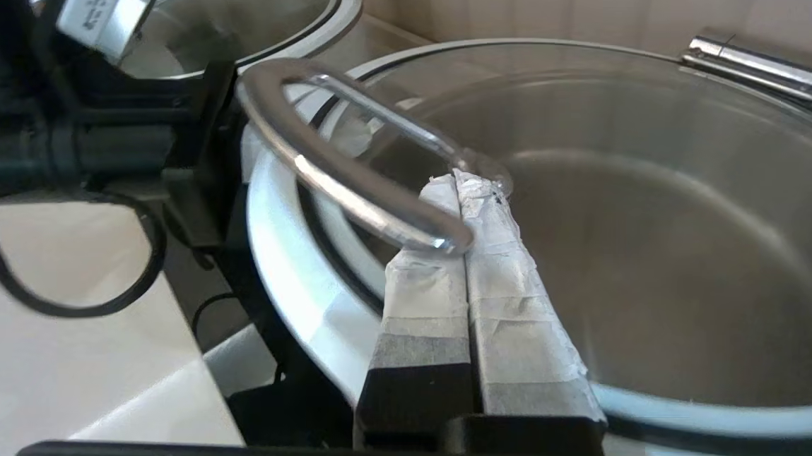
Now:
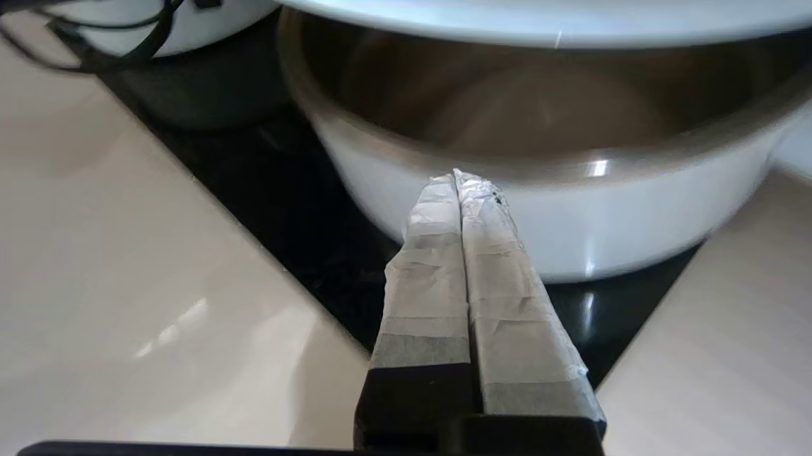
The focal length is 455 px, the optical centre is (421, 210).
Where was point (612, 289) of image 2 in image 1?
out of view
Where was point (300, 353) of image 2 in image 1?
out of view
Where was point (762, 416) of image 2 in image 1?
out of view
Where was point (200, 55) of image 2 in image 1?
hidden
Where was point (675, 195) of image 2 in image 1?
out of view
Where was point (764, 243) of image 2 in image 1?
out of view
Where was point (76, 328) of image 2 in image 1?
out of view
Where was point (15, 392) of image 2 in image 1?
out of view
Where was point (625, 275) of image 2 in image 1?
out of view
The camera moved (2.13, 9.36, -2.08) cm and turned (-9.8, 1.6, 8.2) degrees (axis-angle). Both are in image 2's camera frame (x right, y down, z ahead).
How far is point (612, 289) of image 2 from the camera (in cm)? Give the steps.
In image 1: out of view, so can't triangulate
Depth by eye ≈ 26.9 cm
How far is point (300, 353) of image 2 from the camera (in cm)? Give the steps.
In image 1: out of view, so can't triangulate
Depth by eye ≈ 27.6 cm
